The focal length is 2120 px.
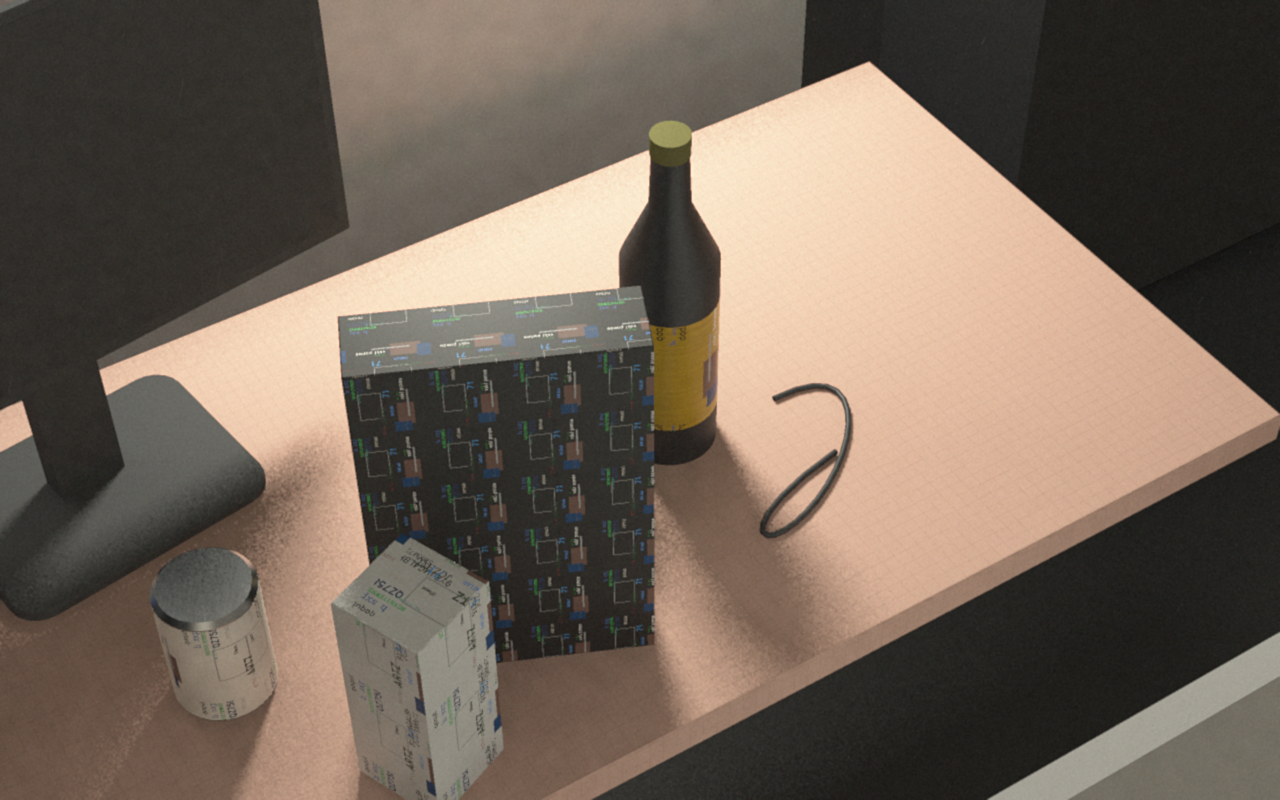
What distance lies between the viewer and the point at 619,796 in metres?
2.385

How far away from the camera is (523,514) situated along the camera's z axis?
1.426 metres

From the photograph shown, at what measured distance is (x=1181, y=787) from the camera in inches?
42.14

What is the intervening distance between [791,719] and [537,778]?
1.025m

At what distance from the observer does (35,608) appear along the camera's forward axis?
1.563m

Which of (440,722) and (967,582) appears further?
(967,582)

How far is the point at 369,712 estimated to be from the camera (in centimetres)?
140.6

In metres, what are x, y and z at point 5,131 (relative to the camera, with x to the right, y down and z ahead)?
(-0.417, -0.176, 1.395)

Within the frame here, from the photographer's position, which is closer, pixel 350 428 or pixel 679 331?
pixel 350 428

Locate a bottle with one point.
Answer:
[677, 298]

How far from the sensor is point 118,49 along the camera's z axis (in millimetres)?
1420

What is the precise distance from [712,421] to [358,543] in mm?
291

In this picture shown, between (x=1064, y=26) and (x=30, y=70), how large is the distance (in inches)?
56.95

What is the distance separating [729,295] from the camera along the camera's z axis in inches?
71.26

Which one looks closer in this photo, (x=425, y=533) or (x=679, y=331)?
(x=425, y=533)

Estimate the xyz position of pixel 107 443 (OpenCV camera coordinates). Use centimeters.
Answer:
(-41.0, 3.4, 163.5)

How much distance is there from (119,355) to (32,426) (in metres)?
0.325

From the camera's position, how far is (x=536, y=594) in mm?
1488
